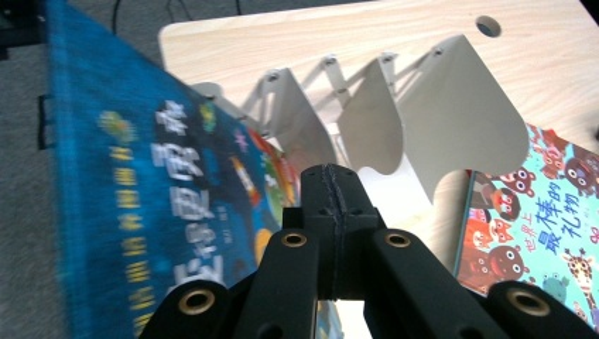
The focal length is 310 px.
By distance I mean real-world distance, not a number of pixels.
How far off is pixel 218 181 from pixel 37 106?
3.805 feet

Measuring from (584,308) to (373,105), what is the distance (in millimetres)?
349

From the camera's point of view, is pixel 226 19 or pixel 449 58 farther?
pixel 226 19

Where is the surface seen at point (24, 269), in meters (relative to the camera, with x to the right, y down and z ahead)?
(-0.764, 0.276, 0.846)

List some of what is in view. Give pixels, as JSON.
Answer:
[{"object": "blue book", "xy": [143, 191]}]

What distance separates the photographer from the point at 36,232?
87.9 cm

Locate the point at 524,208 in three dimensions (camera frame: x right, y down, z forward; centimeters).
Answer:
(29.1, 5.0, 39.3)

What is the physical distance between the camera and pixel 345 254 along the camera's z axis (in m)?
0.083

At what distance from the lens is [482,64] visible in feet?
0.904

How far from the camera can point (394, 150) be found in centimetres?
29.2

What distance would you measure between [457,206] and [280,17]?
0.379 meters

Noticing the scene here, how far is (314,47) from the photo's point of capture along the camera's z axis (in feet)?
1.520

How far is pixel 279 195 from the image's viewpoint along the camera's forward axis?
0.292 m

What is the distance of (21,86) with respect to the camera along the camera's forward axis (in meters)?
1.007

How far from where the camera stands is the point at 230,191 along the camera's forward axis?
0.202 m

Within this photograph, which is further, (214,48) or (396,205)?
(214,48)

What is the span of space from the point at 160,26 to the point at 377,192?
116.9 centimetres
